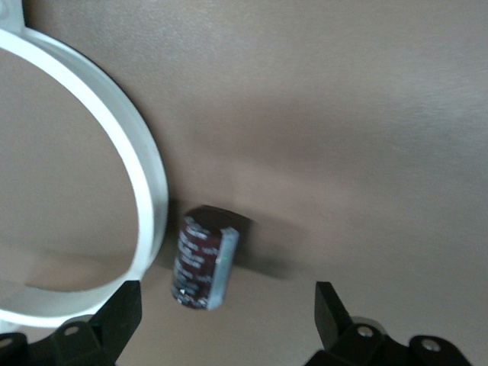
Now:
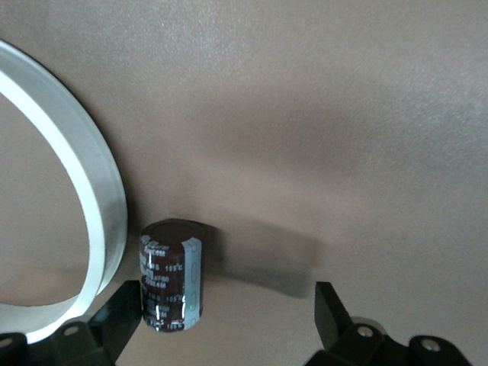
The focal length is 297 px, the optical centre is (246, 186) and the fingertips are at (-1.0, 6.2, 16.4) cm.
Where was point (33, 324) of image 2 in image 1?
[76, 306]
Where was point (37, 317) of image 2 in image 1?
[79, 301]
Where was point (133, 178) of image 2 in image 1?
[174, 169]
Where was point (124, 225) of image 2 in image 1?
[165, 213]
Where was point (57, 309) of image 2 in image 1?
[98, 293]
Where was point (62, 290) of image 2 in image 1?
[101, 276]
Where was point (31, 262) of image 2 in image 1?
[75, 250]
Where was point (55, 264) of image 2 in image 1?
[96, 251]
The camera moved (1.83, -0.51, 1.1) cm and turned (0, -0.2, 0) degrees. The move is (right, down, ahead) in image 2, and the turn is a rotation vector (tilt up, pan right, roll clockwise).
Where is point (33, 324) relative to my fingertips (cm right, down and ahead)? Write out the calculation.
Same point in image 1: (76, 306)
Lens distortion: small
Without the rotation = (76, 306) rotated by (0, 0.2, 0) degrees = (77, 306)
Shift in x = 77 − 33 = 44 px
Pixels from centre = 77 − 246 = -169 px
Depth = (focal length × move right − pixels from centre × move ahead) / shift = (297 × 1.83 − (-169) × 1.1) / 44 = (543.51 − (-185.9)) / 44 = 729.41 / 44 = 16.6 cm
Right of the camera ≈ -12.1 cm
Down from the camera ≈ 7.8 cm
Offset = (right, down, depth) − fingertips = (-12.1, 7.8, 16.6) − (-1.0, 6.2, 16.4) = (-11.1, 1.6, 0.2) cm
Would the fingertips close on that exact spot? no
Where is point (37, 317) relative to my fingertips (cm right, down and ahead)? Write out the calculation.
Same point in image 1: (79, 301)
Lens distortion: small
Without the rotation = (79, 301) rotated by (0, 0.2, 0) degrees = (80, 301)
Shift in x = 80 − 37 = 43 px
Pixels from centre = 80 − 246 = -166 px
Depth = (focal length × move right − pixels from centre × move ahead) / shift = (297 × 1.83 − (-166) × 1.1) / 43 = (543.51 − (-182.6)) / 43 = 726.11 / 43 = 16.9 cm
Right of the camera ≈ -12.0 cm
Down from the camera ≈ 7.6 cm
Offset = (right, down, depth) − fingertips = (-12.0, 7.6, 16.9) − (-1.0, 6.2, 16.4) = (-11.0, 1.4, 0.5) cm
Would the fingertips close on that exact spot? no
